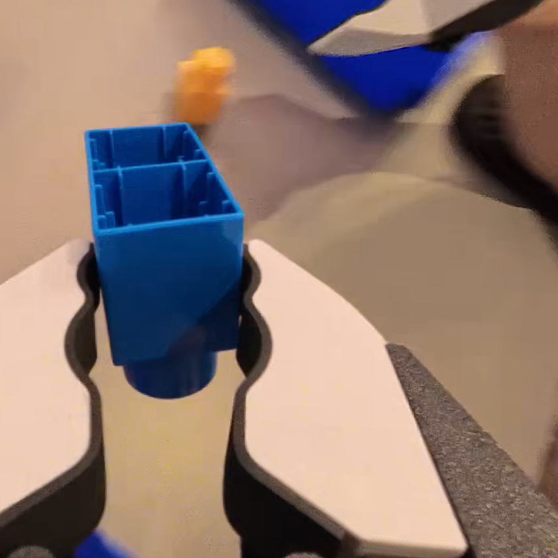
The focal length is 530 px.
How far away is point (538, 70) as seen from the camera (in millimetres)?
455

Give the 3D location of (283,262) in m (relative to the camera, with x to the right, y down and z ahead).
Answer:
(-0.001, -0.003, 0.120)

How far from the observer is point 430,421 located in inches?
3.36

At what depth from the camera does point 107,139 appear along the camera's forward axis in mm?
139

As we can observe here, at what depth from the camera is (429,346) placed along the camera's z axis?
45.1cm

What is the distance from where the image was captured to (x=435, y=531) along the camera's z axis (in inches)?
2.72

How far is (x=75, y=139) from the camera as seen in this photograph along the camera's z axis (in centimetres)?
37.6

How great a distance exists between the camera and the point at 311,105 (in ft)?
1.631

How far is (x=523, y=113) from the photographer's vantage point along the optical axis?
49.5cm

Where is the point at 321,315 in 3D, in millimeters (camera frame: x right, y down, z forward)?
(7, 7, 105)

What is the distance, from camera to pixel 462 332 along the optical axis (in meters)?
0.473
